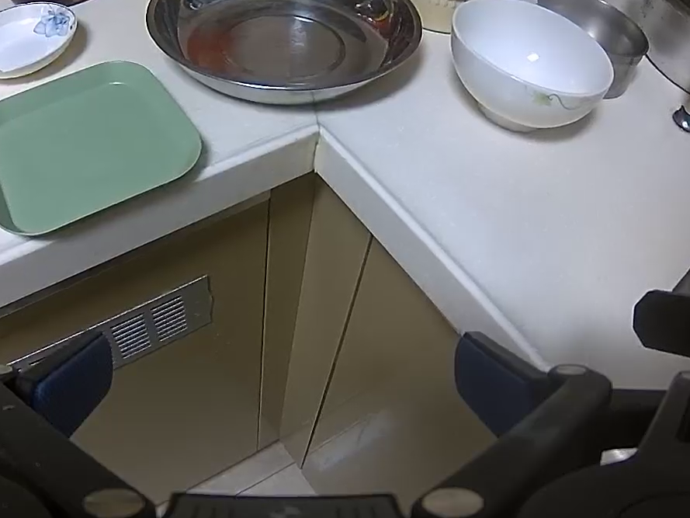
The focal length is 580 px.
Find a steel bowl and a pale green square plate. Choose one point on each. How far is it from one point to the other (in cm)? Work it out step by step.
Steel bowl: pixel (269, 29), depth ≈ 48.4 cm
Pale green square plate: pixel (80, 144), depth ≈ 38.4 cm
Offset in the image plane ≈ 16.8 cm
Depth offset = 48.4 − 38.4 = 10.0 cm
Distance = √(offset in the image plane² + depth offset²) = √(16.8² + 10.0²) = 19.6 cm
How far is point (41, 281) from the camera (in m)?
0.348
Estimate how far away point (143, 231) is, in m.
0.375
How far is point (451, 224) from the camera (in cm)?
35.8
